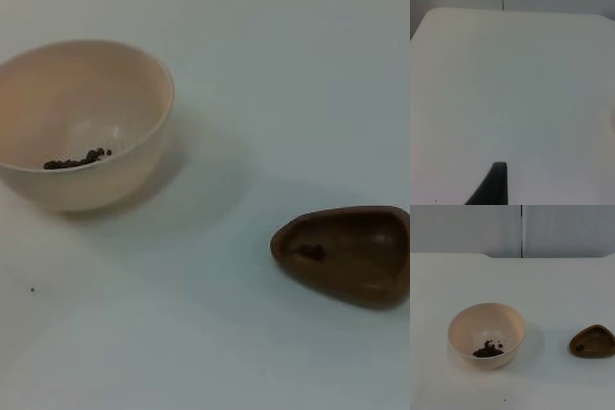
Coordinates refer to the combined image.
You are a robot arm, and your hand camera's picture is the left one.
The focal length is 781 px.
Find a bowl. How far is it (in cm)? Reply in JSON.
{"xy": [69, 125], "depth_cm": 61.1}
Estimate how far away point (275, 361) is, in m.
0.470
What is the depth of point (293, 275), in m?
0.513
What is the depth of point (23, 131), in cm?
58.8
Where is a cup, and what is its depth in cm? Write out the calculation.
Pixel: (349, 253)
Edges: (346, 207), (346, 302)
Size in pixels = 302 - 207 = 95 px
True size ≈ 6.5 cm
Depth = focal length · true size / size in pixels = 781 · 6.5 / 95 = 53.4 cm
